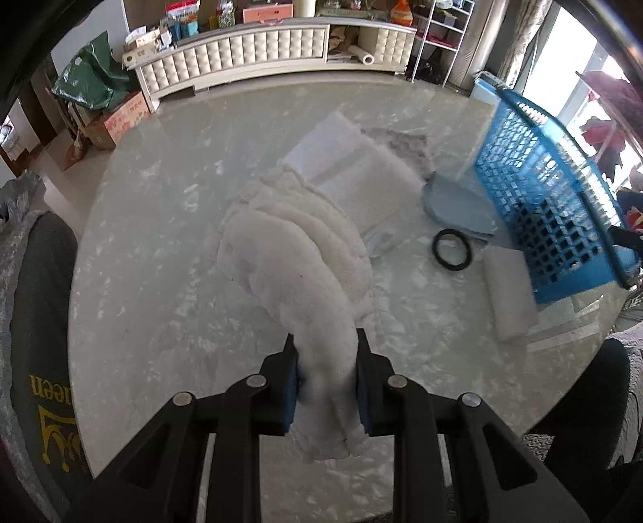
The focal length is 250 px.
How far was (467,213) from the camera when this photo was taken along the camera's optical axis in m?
0.230

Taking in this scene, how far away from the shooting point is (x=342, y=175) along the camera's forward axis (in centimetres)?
18.7

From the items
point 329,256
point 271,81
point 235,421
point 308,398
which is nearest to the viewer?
point 235,421

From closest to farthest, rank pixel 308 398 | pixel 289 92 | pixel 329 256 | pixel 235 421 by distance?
pixel 235 421
pixel 308 398
pixel 329 256
pixel 289 92

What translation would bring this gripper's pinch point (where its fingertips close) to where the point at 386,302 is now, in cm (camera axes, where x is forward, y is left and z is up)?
(6.3, -5.0, 0.8)

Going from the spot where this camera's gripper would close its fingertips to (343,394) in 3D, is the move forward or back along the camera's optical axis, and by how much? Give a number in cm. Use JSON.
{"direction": "back", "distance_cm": 4.1}

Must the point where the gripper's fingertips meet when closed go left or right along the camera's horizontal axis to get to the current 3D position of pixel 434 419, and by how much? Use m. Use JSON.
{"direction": "right", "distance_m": 0.032}

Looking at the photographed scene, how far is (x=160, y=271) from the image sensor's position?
0.190 m

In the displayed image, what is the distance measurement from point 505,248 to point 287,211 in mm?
222

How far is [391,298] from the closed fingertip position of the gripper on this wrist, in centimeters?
8.5

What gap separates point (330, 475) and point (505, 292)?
0.224 meters

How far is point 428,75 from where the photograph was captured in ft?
4.003

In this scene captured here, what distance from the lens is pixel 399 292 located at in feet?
0.647

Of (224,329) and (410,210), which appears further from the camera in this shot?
(410,210)

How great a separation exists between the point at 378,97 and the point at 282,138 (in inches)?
7.92

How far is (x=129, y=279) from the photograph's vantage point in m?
0.184

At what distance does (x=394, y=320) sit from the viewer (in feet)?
0.615

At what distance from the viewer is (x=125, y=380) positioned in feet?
0.481

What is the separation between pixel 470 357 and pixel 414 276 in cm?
8.9

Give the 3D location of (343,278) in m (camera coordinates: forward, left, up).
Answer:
(0.125, -0.010, -0.005)

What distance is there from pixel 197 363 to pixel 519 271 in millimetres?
308

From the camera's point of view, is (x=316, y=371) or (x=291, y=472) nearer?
(x=316, y=371)

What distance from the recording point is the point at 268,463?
0.137m

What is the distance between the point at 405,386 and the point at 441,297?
146mm

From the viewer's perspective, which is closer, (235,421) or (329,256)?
(235,421)

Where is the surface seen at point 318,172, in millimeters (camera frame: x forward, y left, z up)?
(197, 5, 82)

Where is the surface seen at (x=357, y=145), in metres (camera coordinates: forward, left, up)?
(0.185, -0.027, 0.103)
